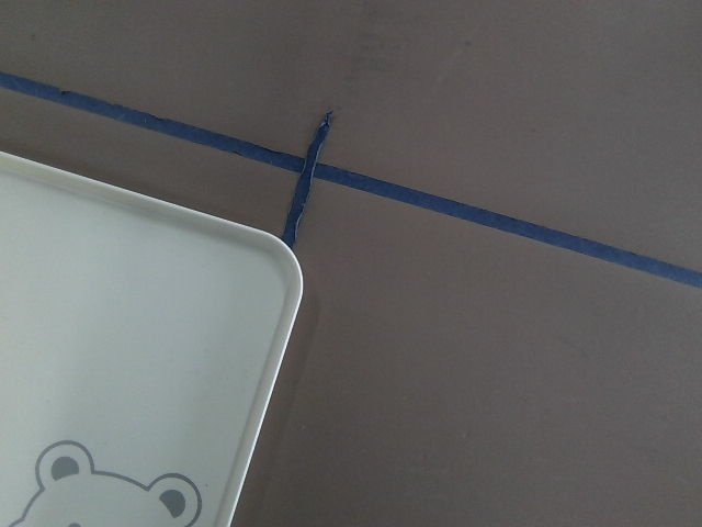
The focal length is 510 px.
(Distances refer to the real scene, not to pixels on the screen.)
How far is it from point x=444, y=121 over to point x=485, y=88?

Approximately 3.6cm

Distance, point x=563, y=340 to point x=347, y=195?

Approximately 16.7cm

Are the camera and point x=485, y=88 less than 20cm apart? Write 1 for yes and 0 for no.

0

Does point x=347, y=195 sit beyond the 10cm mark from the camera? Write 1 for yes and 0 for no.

1

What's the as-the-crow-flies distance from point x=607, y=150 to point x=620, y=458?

Approximately 19.9cm

